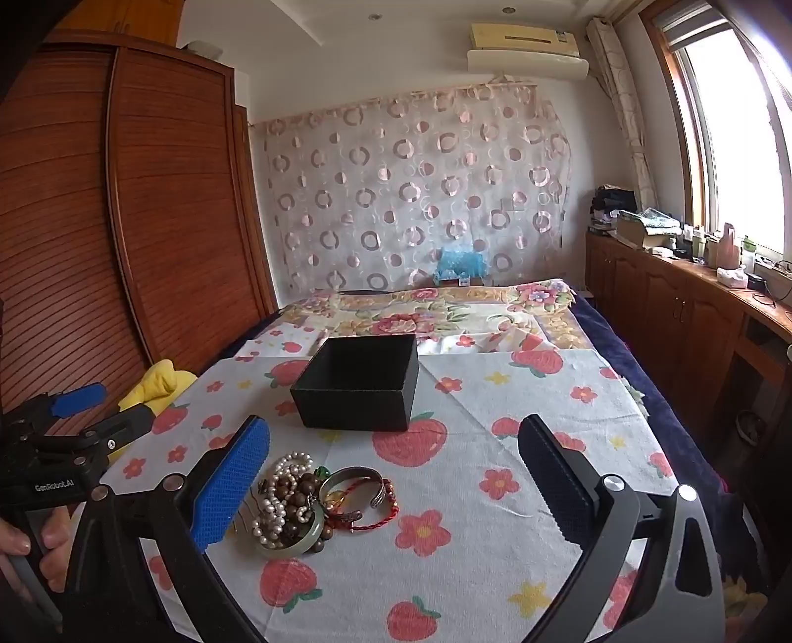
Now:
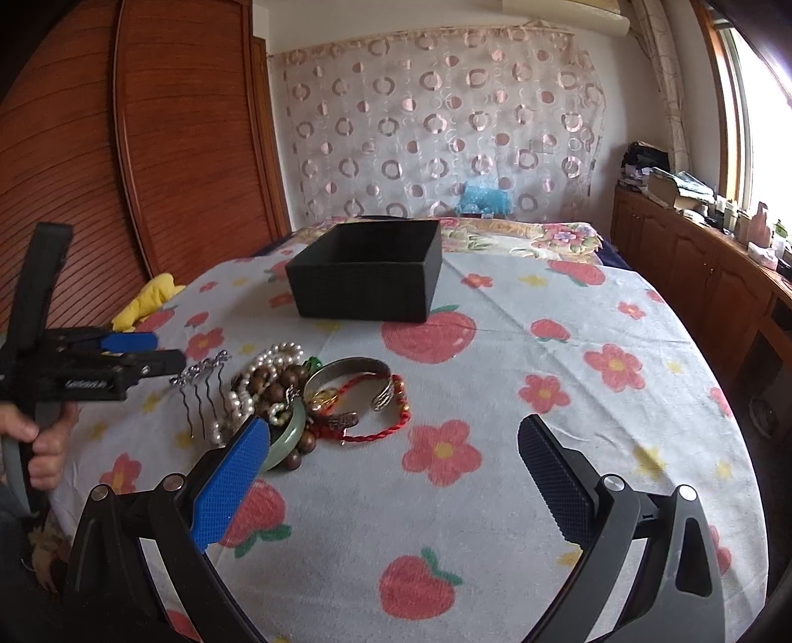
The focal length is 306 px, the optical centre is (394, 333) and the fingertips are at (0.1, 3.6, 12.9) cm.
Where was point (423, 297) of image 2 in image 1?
[404, 414]
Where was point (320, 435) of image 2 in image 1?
[335, 526]
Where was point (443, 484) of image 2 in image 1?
[424, 555]
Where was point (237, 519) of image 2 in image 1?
[281, 585]
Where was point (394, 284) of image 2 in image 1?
[380, 406]
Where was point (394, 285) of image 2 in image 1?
[380, 407]
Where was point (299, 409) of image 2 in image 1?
[318, 510]
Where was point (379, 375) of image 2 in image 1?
[373, 479]
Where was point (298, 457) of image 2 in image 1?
[321, 543]
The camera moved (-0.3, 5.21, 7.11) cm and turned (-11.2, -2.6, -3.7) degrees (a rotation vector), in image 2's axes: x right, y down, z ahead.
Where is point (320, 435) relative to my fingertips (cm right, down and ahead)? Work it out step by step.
In image 1: (335, 526)
Lens distortion: too large to triangulate
Depth by eye ≈ 17.7 cm
Right of the camera ≈ -4.6 cm
Down from the camera ≈ 6.3 cm
Offset = (right, down, depth) - fingertips = (-4.6, 6.3, 17.7) - (0.1, 3.6, 12.9) = (-4.7, 2.7, 4.8) cm
Between the fingers? no
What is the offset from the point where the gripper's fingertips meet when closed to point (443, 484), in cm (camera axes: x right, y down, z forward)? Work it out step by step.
In image 1: (424, 555)
Lens distortion: large, but it has little effect on this depth
Corrected for the turn = (424, 555) rotated by (11.2, 2.6, 3.7) degrees = (423, 477)
Shift in x = 423 - 443 = -20 px
Pixels from centre = 423 - 394 = 29 px
Depth = (focal length × move right - pixels from centre × move ahead) / shift = (306 × (-0.3) - 29 × 7.11) / (-20) = (-91.8 - 206.19) / (-20) = -297.99 / (-20) = 14.9 cm
Right of the camera ≈ 2.6 cm
Down from the camera ≈ 8.2 cm
Offset = (right, down, depth) - fingertips = (2.6, 8.2, 14.9) - (0.1, 3.6, 12.9) = (2.5, 4.6, 2.0) cm
Between the fingers? no
